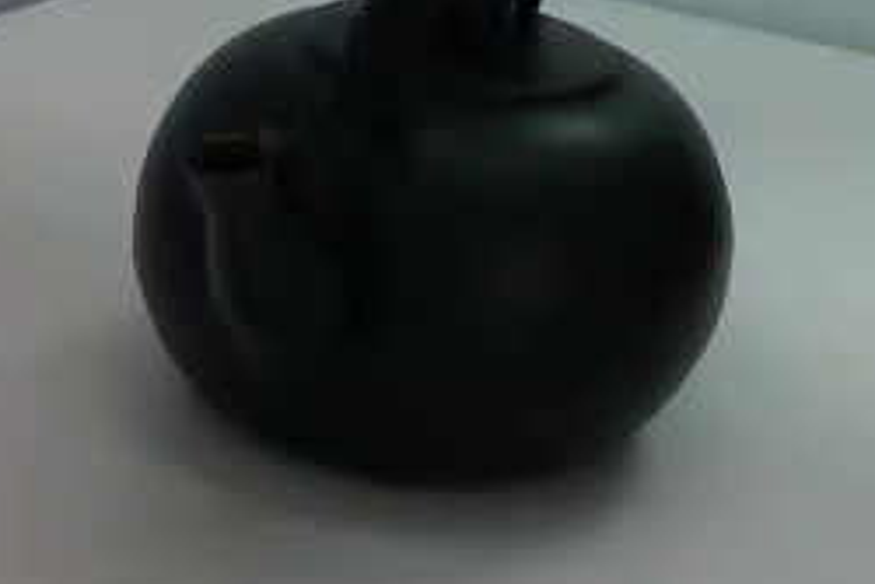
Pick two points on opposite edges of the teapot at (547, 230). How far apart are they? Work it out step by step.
True size ≈ 11.5 cm
Edges: (309, 9), (691, 363)
Size in pixels = √((691 − 309)² + (363 − 9)²) = 521 px
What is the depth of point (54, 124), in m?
0.659
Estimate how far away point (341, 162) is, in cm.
42.3
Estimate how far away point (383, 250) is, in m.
0.420
